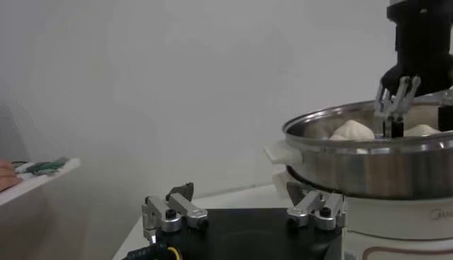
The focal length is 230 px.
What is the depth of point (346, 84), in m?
0.659
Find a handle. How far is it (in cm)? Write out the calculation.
Position in the image: (284, 155)
Endpoints: (271, 161), (295, 149)
Span in pixels = √((295 - 271)² + (161 - 149)²) = 27 px
Actual span ≈ 4.0 cm
Depth = focal length × actual span / span in pixels = 230 × 4.0 / 27 = 34.1 cm
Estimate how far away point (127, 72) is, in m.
0.652
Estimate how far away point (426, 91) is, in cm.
27.7
